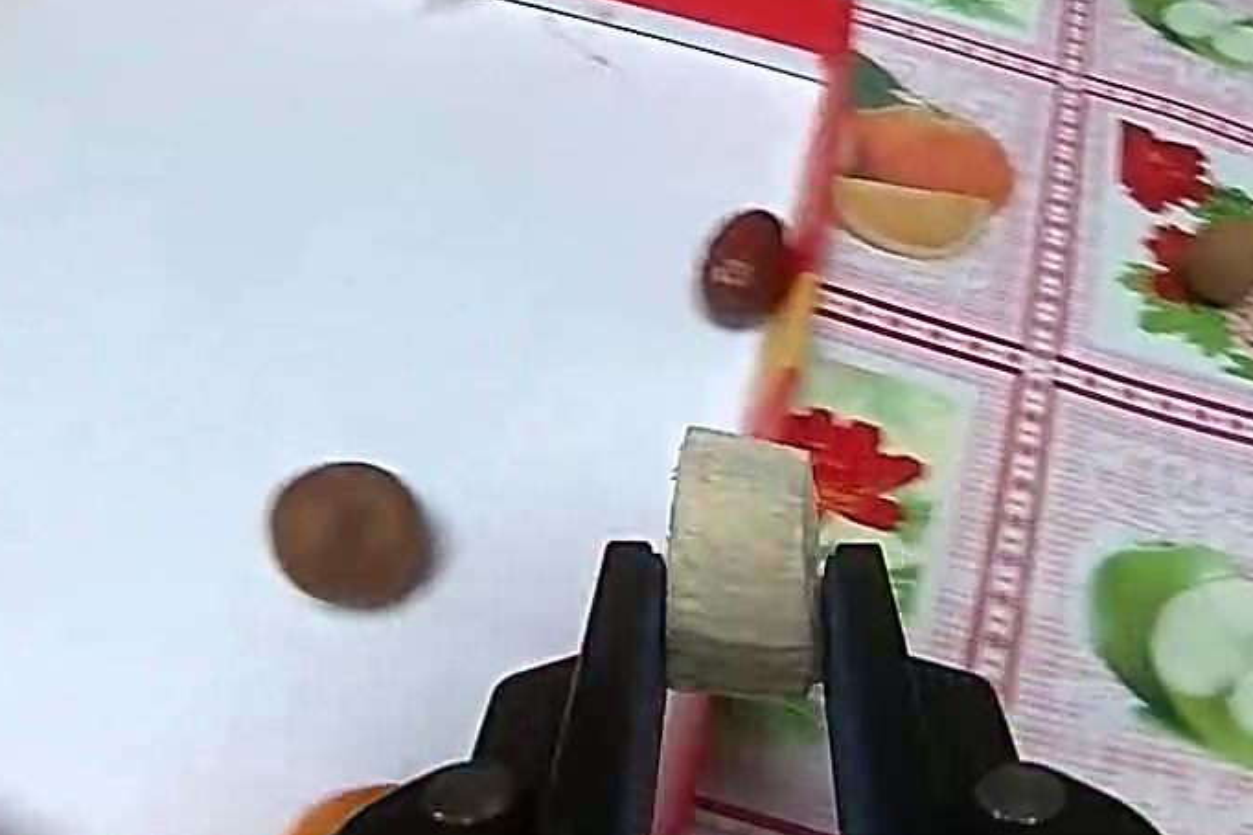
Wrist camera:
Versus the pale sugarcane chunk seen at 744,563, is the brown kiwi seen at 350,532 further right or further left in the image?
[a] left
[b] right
[a]
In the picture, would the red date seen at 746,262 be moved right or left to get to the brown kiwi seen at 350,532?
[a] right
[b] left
[b]
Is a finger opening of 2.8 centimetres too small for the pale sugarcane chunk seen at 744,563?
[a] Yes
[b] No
[b]
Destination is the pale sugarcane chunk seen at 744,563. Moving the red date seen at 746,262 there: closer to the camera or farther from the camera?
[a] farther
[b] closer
[b]
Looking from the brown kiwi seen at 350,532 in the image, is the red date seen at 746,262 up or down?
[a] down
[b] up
[b]
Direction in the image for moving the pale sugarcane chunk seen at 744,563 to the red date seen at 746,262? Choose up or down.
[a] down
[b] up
[b]
